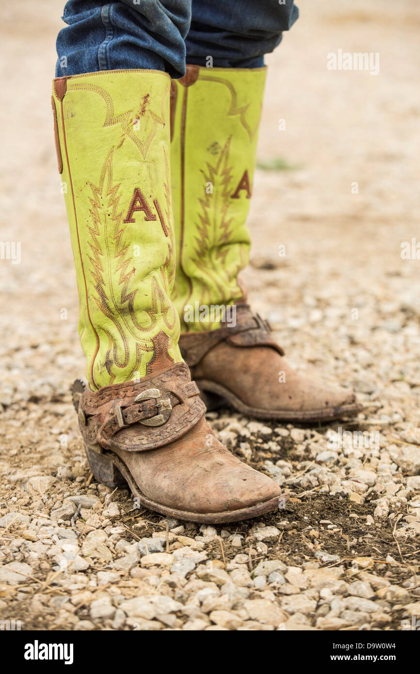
(1) Along its longest axis, how long is the lime green boot shaft at x=119, y=218, in millimetres?
Solution: Around 276 mm.
(2) How much is the width of the brown leather boot foot at x=170, y=451, in millimetres?
Solution: Around 106 mm.
(3) Along the viewing direction, how far away is the lime green boot shaft at x=119, y=218, in millimetres?
Solution: Around 862 mm.
